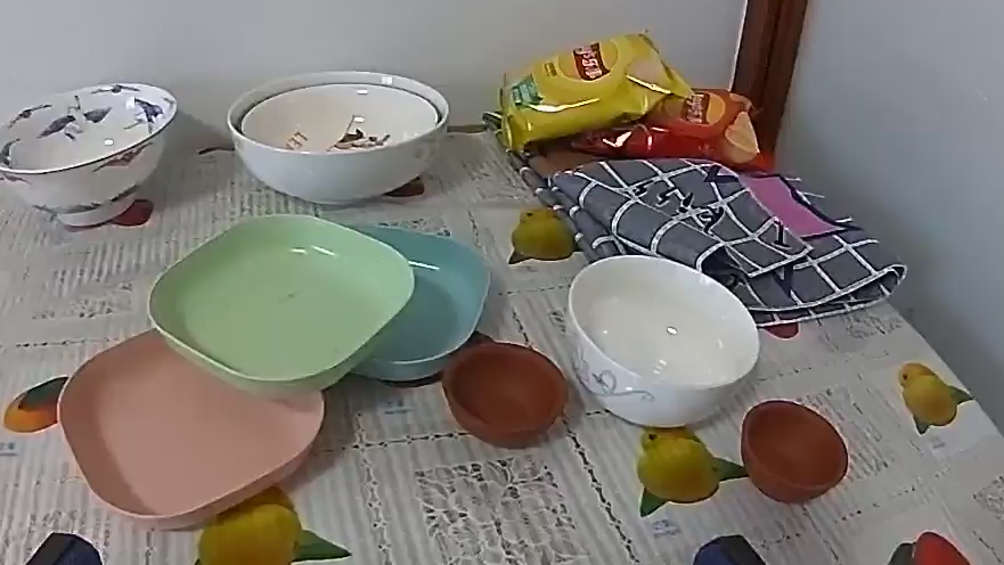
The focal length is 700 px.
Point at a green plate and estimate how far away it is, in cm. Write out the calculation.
Pixel: (280, 302)
Opposite edges: (215, 373), (338, 223)
Span in pixels = √((338 − 215)² + (373 − 223)²) = 194 px
True span ≈ 12.7 cm
Distance = focal length × true span ÷ span in pixels = 700 × 12.7 ÷ 194 = 45.8 cm
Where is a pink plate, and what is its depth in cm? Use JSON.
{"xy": [172, 445], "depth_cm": 39.0}
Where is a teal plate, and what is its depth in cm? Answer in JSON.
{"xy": [432, 327], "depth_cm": 46.8}
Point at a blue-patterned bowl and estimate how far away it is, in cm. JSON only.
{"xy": [103, 127], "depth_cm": 62.7}
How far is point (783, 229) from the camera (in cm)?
53.0
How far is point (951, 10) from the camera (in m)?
0.465
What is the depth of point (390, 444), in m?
0.401
